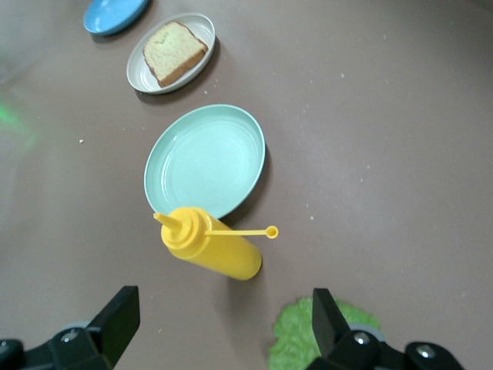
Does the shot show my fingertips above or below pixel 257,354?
In the shot, the fingertips are above pixel 257,354.
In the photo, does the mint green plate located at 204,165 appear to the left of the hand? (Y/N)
Y
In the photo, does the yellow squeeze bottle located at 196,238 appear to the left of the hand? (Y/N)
Y
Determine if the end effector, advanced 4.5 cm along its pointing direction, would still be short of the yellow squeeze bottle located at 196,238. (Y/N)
Y
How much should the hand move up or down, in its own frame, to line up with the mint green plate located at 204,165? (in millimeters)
For the arm to point straight at the mint green plate located at 204,165, its up/down shift in the tool frame is 57 mm up.
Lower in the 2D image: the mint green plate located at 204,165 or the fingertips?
The fingertips are lower in the 2D image.
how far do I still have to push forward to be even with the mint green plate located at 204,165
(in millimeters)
Counting only the direction the gripper points, the mint green plate located at 204,165 is ahead of the jaw tips by 304 mm.
